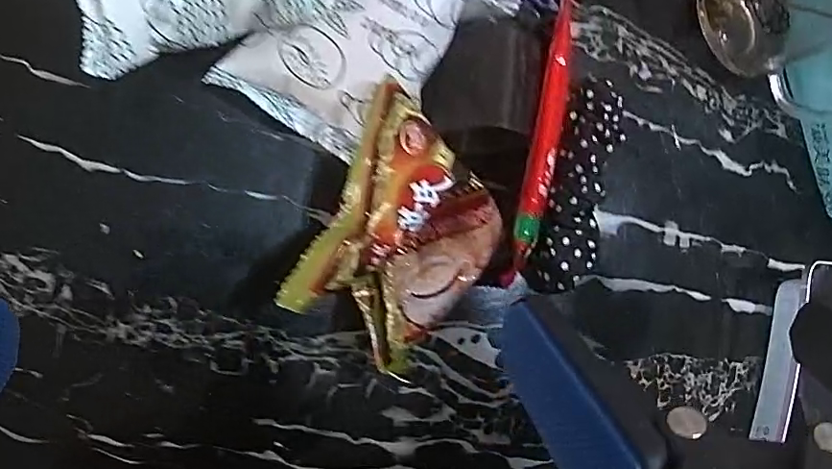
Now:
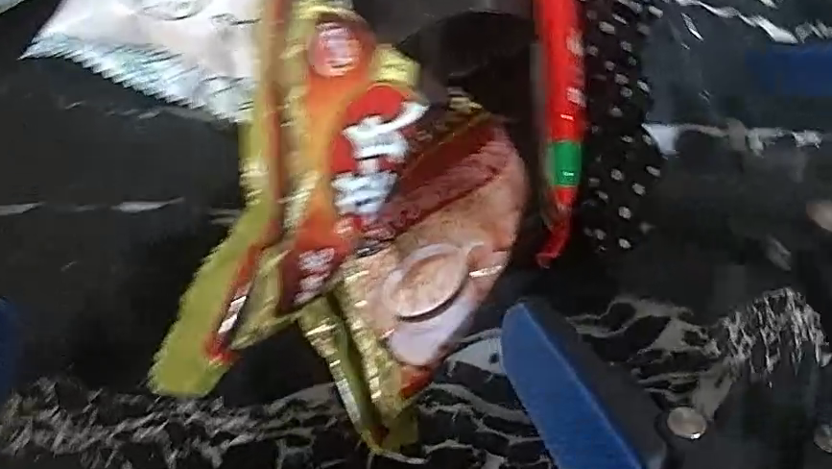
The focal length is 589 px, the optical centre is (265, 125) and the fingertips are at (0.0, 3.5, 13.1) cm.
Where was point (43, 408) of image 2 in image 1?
[165, 317]
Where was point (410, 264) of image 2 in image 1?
[424, 264]
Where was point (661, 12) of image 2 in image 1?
[630, 137]
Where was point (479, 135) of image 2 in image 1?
[479, 200]
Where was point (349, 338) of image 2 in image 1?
[381, 299]
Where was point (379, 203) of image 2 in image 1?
[418, 227]
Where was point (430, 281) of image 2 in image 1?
[434, 276]
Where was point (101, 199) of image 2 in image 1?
[233, 186]
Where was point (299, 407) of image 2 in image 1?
[333, 343]
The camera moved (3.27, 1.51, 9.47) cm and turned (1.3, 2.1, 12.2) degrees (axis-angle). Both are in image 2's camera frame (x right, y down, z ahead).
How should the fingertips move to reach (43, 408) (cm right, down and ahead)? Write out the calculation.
In image 1: (165, 317)
Lens distortion: too large to triangulate
Depth ~ 15.3 cm
Right of the camera ~ -6.7 cm
Down from the camera ~ 8.5 cm
From the fingertips = (right, down, depth) - fingertips = (-6.7, 8.5, 15.3) - (0.0, 3.5, 13.1) = (-6.7, 5.0, 2.2) cm
Between the fingers? no
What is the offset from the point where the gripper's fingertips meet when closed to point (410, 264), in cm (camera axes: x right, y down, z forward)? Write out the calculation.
In image 1: (424, 264)
Lens distortion: too large to triangulate
Depth ~ 13.7 cm
Right of the camera ~ 3.5 cm
Down from the camera ~ 3.4 cm
From the fingertips = (right, down, depth) - fingertips = (3.5, 3.4, 13.7) - (0.0, 3.5, 13.1) = (3.5, -0.1, 0.6) cm
Between the fingers? maybe
